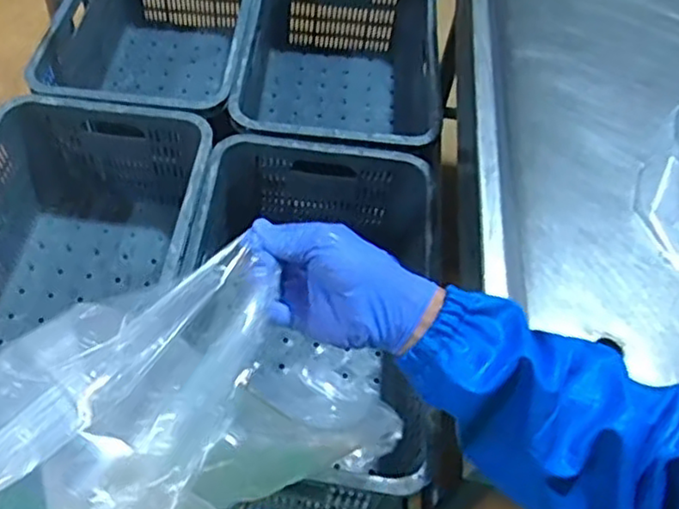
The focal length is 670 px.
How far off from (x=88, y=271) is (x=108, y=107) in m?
0.30

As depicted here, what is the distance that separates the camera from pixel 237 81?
1.13 metres

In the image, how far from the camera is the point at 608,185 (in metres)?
0.85

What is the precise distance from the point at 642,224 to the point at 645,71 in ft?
0.94

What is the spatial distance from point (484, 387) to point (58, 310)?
90.6cm

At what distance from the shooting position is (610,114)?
36.00 inches

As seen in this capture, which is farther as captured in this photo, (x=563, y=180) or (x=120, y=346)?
(x=563, y=180)

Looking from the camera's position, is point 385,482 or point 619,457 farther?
point 385,482

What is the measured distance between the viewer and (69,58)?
4.205 feet

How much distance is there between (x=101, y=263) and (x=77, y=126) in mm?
249

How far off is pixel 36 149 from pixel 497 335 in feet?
3.17

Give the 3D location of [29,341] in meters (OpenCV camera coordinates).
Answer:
(-0.205, 0.058, 0.430)

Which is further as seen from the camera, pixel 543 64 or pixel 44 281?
pixel 44 281

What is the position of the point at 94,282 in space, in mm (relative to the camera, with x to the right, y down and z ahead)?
(-437, 49, 1158)

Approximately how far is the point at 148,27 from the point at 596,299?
1.25 meters

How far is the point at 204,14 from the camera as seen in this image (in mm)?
1558

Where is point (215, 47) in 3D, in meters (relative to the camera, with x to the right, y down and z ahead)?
(-0.297, -0.494, 1.532)

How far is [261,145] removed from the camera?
3.571ft

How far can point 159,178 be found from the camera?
1.20 metres

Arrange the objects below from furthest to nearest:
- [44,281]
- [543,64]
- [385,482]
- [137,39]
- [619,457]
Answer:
[137,39] → [44,281] → [543,64] → [385,482] → [619,457]

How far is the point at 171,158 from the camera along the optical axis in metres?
1.15

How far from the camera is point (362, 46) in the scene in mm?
1588

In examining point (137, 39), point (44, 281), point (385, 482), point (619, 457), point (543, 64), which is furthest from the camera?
point (137, 39)
